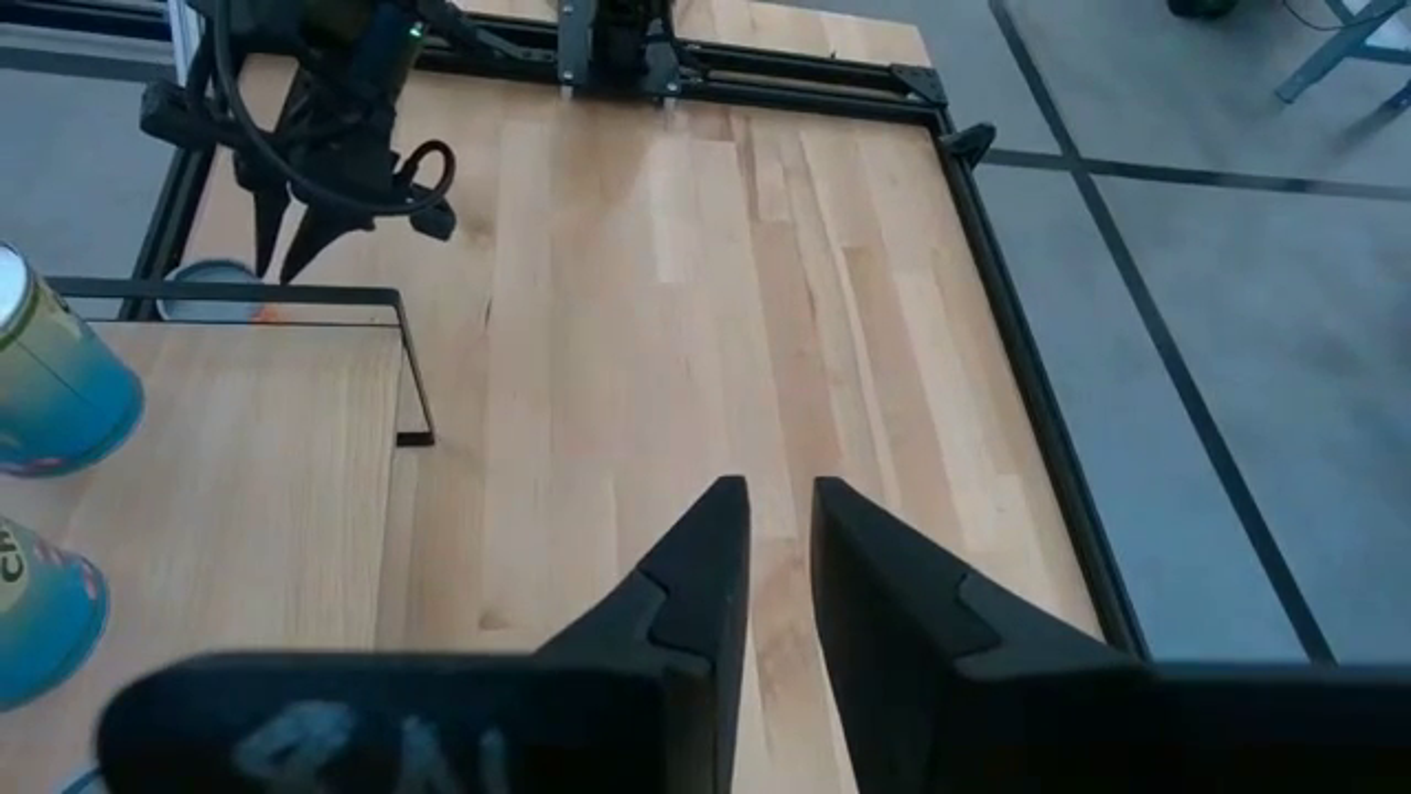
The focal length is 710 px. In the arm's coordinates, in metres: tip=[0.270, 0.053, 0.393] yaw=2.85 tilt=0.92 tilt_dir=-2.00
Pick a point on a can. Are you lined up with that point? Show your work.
Can: pixel (71, 389)
Spot straight below the gripper: (600, 748)
Offset right in the image ≈ -0.248 m
Offset up in the image ≈ 0.116 m
Image right, in the arm's axes = (cos(yaw), sin(yaw)) = (cos(2.85), sin(2.85)) = (-0.958, 0.287)
Image up, in the arm's axes = (-sin(yaw), cos(yaw)) = (-0.287, -0.958)
Move = offset right × image right + offset up × image up = -0.248 × (-0.958, 0.287) + 0.116 × (-0.287, -0.958) = (0.204, -0.182) m
Goal = tip + move = (0.270, 0.053) + (0.204, -0.182) = (0.474, -0.129) m
Length of the move = √(0.204² + (-0.182)²) = 0.273 m
Lined up (within 0.02 m)? 0.273 ≥ 0.02, so no
